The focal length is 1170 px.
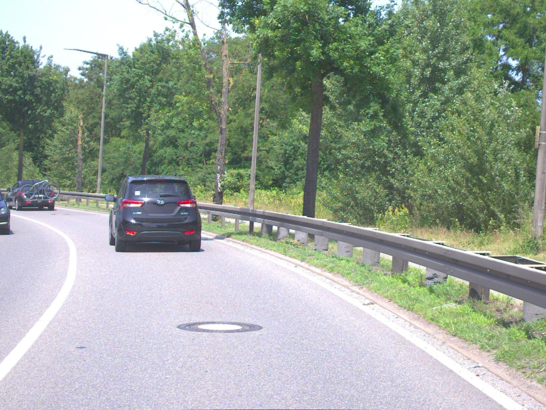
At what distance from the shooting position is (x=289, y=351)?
33.8 feet

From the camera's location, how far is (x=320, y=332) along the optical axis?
37.7 feet

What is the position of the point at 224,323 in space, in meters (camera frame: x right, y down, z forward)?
(-0.51, 1.23, 12.27)

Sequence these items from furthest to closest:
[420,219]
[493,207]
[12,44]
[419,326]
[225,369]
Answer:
[12,44] > [420,219] > [493,207] > [419,326] > [225,369]

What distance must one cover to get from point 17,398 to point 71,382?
0.73 m

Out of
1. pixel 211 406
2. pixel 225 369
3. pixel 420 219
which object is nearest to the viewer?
pixel 211 406

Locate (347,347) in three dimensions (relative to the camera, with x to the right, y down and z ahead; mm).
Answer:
(673, 1275, 10574)

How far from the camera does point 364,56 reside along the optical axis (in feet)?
82.2

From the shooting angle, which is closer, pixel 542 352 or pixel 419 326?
pixel 542 352

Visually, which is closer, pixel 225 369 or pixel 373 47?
pixel 225 369

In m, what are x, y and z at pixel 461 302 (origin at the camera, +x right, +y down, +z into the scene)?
(2.08, 1.07, 12.91)

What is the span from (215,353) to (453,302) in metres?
3.90

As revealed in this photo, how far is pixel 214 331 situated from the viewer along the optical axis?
1155 centimetres

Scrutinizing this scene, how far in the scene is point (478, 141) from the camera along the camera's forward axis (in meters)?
32.2

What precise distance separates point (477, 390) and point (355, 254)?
484 inches

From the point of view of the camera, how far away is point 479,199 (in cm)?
3227

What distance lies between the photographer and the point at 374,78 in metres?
25.2

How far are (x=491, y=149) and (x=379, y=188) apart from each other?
6068 mm

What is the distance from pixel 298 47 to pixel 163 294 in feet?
36.0

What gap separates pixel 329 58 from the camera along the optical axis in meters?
23.9

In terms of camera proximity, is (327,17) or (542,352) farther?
(327,17)

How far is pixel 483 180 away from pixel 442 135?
5.98m

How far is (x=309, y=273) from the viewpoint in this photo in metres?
18.3
